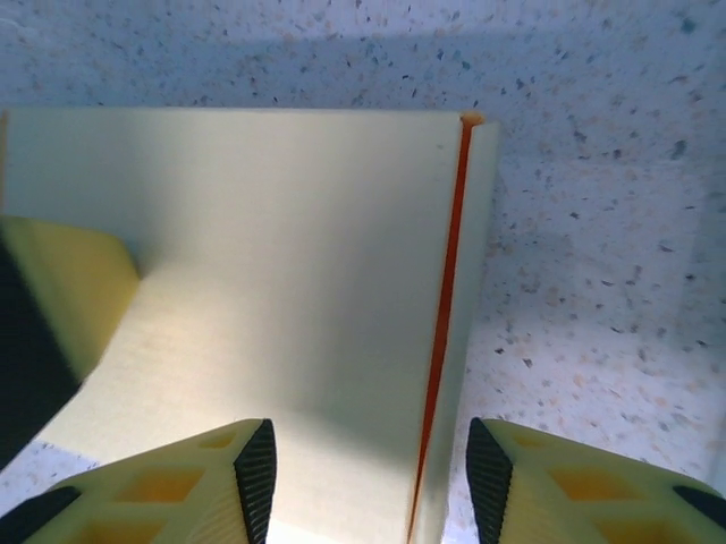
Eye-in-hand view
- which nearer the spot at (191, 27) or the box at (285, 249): box at (285, 249)
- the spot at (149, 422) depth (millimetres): 121
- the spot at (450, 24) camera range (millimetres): 134
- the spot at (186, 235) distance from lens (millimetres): 117
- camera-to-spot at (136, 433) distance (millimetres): 123
